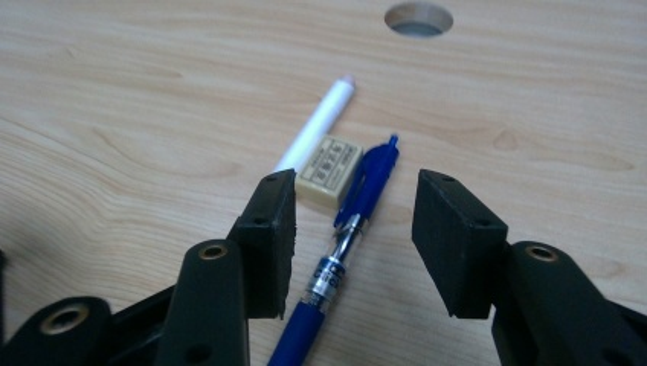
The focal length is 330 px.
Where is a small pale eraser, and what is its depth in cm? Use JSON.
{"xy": [324, 179], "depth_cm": 15.2}
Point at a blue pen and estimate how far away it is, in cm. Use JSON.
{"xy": [371, 174], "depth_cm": 15.6}
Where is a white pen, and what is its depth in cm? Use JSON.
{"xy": [337, 96], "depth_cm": 18.6}
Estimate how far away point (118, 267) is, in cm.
14.6
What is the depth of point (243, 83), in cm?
21.3
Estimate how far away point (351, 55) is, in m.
0.224
